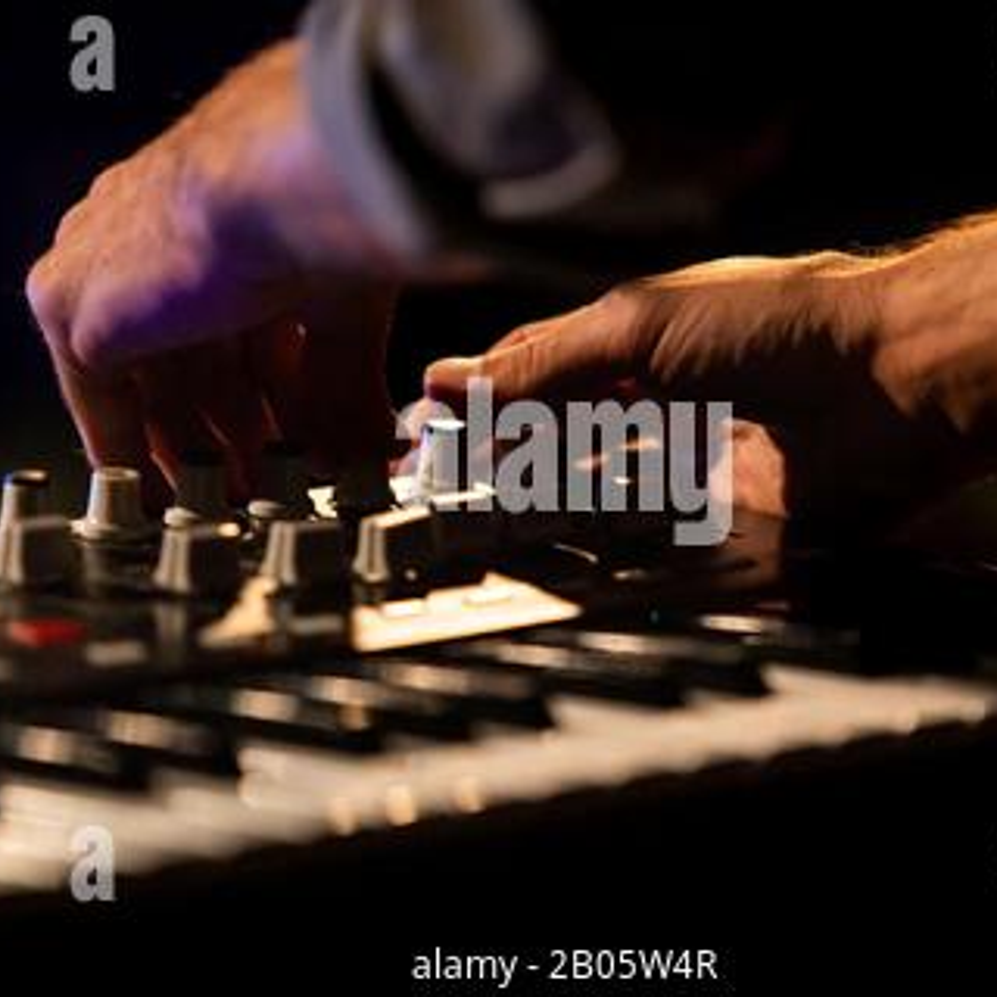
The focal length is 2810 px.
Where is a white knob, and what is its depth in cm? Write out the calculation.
Position in the image: (303, 553)
Edges: (263, 562), (344, 546)
Apparent size = √((344 - 263)² + (562 - 546)²) = 83 px
Actual size ≈ 2.1 cm
Depth = focal length × actual size / apparent size = 2810 × 2.1 / 83 = 71.1 cm
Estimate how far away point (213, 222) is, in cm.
68.8
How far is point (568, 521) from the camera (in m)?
0.812
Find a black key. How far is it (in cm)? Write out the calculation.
Position in the image: (668, 655)
Edges: (524, 634), (761, 674)
Apparent size = √((761 - 524)² + (674 - 634)²) = 240 px
Actual size ≈ 5.9 cm
Depth = focal length × actual size / apparent size = 2810 × 5.9 / 240 = 69.1 cm
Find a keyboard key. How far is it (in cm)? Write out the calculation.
Position in the image: (577, 671)
Edges: (447, 646), (683, 693)
Apparent size = √((683 - 447)² + (693 - 646)²) = 241 px
Actual size ≈ 5.8 cm
Depth = focal length × actual size / apparent size = 2810 × 5.8 / 241 = 67.6 cm
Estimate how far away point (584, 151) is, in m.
0.596
